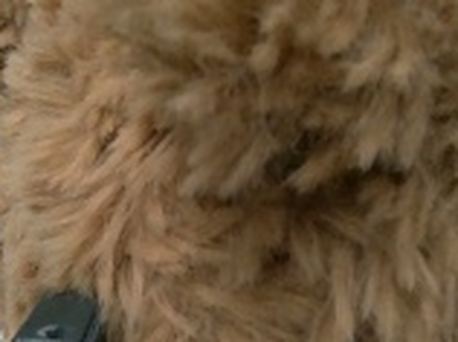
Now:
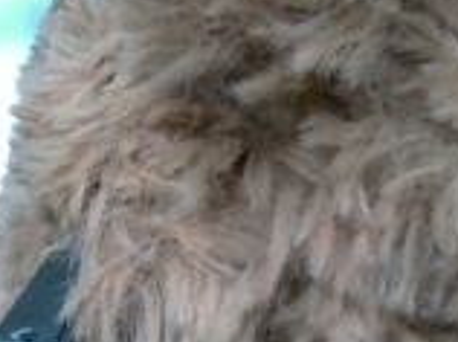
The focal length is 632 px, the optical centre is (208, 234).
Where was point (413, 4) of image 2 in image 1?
moved
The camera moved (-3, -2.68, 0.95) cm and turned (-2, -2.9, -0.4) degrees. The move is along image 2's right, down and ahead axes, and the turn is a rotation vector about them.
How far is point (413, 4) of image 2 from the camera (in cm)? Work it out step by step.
Same point in image 1: it moved, so can't triangulate
Depth ≈ 7.5 cm
